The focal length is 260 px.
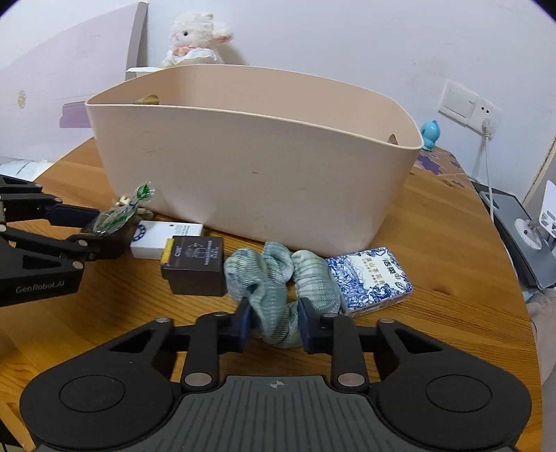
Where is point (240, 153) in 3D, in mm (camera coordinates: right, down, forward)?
(-22, -57, 155)

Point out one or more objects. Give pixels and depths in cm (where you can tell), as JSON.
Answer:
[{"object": "green scrunchie", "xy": [281, 278]}, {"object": "blue-and-white patterned packet", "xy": [372, 278], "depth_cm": 18.6}, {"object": "dark brown box", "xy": [195, 266], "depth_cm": 16.7}]

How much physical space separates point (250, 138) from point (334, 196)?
0.215 ft

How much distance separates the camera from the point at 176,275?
167 millimetres

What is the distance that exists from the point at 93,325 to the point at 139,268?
63 millimetres

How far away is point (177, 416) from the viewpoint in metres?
0.043

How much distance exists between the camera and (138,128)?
0.159m

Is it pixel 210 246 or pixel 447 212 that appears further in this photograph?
pixel 447 212

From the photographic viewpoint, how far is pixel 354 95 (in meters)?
0.273

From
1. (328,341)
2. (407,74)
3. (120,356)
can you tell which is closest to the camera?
(120,356)

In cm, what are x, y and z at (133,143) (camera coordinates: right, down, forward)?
(-11.1, -8.0, 17.1)

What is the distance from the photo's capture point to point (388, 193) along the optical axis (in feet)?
0.531

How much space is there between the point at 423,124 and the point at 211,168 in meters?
0.571

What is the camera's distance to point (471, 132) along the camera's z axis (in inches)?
18.31

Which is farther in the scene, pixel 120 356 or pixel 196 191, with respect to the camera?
pixel 196 191

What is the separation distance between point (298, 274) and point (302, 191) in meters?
0.058

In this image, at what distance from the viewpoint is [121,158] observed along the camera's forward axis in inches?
7.48

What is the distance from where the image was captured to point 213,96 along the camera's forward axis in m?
0.317
